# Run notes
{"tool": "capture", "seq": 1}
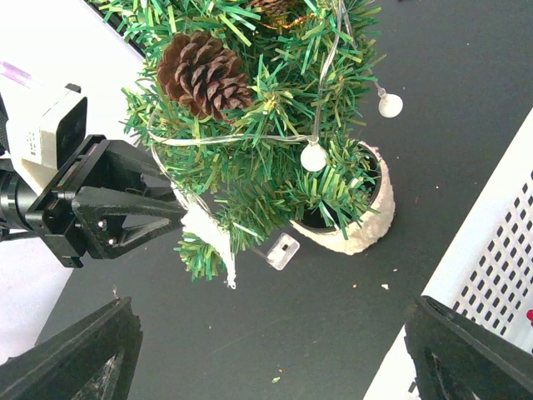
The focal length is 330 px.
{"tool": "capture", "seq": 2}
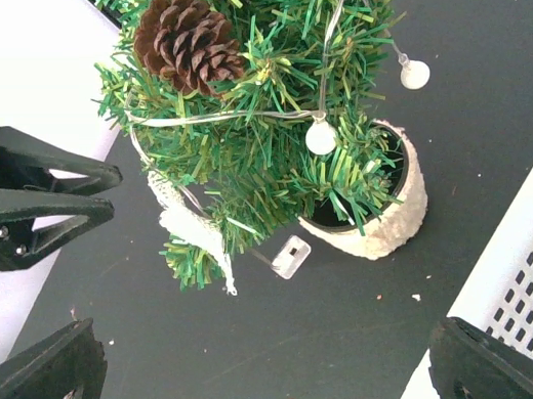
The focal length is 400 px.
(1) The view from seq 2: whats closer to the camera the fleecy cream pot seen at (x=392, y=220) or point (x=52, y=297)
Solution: the fleecy cream pot seen at (x=392, y=220)
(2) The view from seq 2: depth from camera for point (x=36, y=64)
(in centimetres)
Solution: 70.3 cm
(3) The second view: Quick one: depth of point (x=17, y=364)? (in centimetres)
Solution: 6.8 cm
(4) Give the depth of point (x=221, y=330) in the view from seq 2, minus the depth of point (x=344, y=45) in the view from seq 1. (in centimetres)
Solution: 24.3 cm
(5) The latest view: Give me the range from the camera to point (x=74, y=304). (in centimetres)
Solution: 57.1 cm
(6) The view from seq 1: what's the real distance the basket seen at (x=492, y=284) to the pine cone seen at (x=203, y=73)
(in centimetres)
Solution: 20.8 cm
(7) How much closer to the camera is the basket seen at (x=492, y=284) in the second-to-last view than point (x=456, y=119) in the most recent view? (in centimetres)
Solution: 15.6 cm
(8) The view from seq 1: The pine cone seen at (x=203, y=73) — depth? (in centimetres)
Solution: 14.3 cm
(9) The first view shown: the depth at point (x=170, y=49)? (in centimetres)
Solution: 14.4 cm
